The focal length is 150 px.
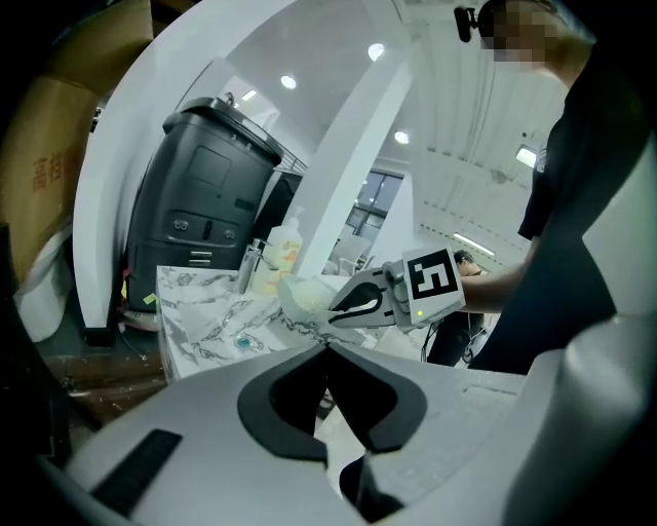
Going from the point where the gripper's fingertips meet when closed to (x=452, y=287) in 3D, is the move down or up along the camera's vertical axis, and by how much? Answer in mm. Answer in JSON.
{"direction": "up", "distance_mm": 28}

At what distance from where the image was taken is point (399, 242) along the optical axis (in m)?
5.178

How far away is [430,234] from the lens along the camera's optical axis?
4681 mm

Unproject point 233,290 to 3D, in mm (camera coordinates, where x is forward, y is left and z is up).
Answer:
(413, 280, -80)

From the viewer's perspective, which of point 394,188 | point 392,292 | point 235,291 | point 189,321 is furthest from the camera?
point 394,188

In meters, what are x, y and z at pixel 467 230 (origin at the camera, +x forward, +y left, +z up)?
(3.241, -3.661, 0.856)

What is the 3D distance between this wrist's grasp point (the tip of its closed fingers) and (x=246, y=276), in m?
0.389

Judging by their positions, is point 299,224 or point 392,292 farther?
point 299,224

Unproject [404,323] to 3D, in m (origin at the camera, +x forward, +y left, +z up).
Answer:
(0.182, -0.099, -0.078)

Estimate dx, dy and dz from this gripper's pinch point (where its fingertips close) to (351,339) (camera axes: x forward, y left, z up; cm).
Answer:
(33.5, -6.3, -18.1)

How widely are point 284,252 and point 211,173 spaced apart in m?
0.455

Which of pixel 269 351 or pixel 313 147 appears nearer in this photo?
pixel 269 351

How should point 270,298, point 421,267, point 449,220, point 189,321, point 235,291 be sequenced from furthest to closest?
1. point 449,220
2. point 270,298
3. point 235,291
4. point 189,321
5. point 421,267

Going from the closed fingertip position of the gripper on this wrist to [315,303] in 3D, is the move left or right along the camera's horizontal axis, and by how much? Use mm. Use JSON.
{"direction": "left", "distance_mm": 27}

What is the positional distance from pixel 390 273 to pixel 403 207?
5886mm

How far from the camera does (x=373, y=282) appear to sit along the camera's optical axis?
9.04 inches

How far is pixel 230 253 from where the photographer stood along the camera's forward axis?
2.319 feet

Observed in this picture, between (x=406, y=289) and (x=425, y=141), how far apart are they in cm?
251.3

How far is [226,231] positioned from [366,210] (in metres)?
5.993

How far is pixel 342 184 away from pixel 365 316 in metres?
0.643

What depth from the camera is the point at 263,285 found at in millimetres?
462

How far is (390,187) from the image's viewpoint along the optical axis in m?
5.475

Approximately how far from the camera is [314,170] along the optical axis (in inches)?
28.81

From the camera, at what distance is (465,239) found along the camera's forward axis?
145.05 inches

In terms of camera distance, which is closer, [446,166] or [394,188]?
[446,166]

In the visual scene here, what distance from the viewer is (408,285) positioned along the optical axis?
0.176 meters

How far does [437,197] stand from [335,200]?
11.029 ft
